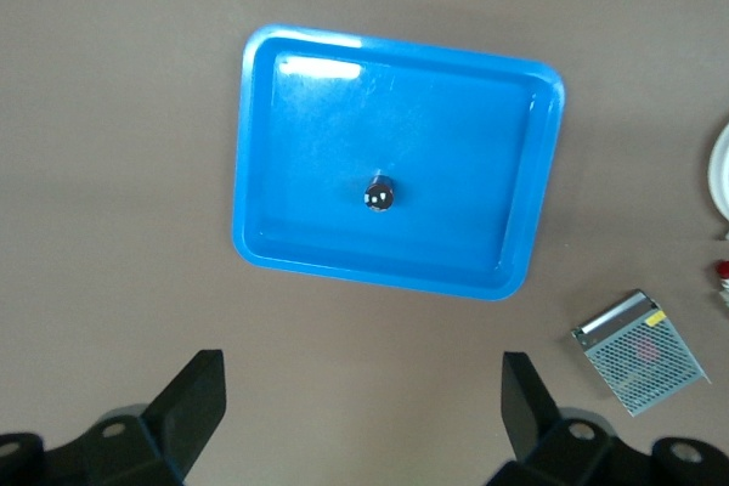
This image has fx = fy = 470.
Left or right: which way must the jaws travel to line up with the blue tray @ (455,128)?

The answer is right.

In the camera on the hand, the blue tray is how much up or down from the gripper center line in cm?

About 10.9cm up.

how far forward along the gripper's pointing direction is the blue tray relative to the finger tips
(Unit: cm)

Roughly 36.8cm ahead of the tips.

